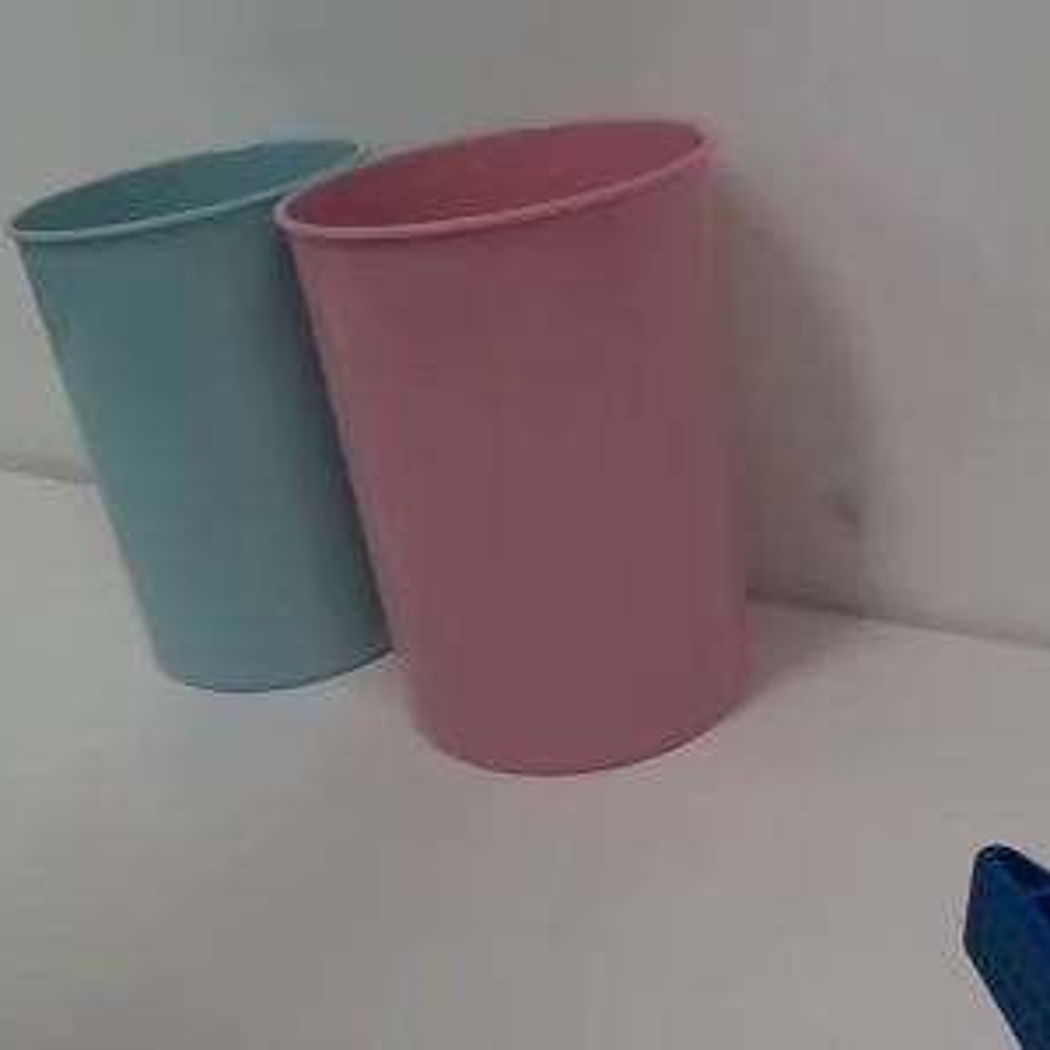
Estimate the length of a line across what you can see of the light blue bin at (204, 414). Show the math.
Physical size ≈ 26.3 cm
Opposite edges: (181, 158), (212, 692)
Size in pixels = √((212 − 181)² + (692 − 158)²) = 535 px
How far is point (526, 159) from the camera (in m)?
0.581
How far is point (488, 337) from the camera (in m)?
0.464
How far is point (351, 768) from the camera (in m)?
0.573
